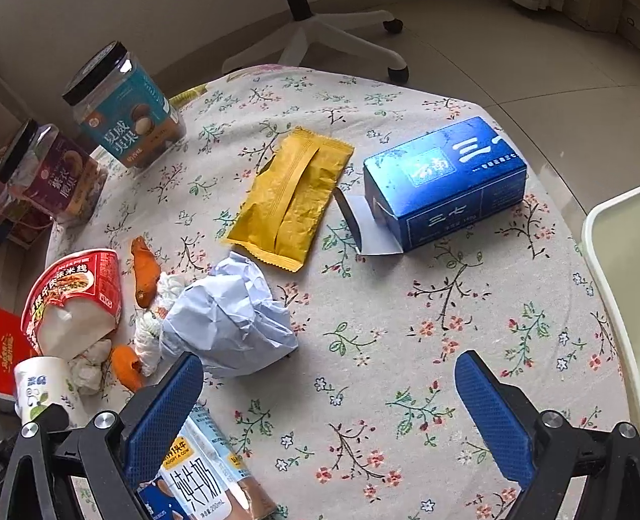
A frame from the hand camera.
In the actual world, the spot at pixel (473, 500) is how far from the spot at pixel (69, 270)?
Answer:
38.8 centimeters
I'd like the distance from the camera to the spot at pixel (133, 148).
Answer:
31.7 centimeters
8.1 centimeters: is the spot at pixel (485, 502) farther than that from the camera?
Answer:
Yes
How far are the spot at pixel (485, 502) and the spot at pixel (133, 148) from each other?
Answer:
48.2 centimeters
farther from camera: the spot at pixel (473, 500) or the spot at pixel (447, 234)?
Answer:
The spot at pixel (447, 234)
